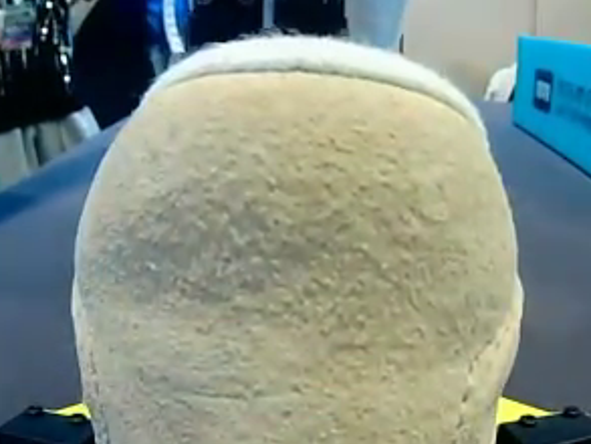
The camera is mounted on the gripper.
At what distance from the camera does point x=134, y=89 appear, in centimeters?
188.8
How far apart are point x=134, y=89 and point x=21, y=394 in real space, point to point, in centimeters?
199.5
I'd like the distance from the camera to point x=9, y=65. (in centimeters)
81.1
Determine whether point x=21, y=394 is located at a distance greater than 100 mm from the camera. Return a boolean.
True
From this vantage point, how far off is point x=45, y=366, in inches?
6.5
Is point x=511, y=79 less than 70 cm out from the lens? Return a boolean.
False
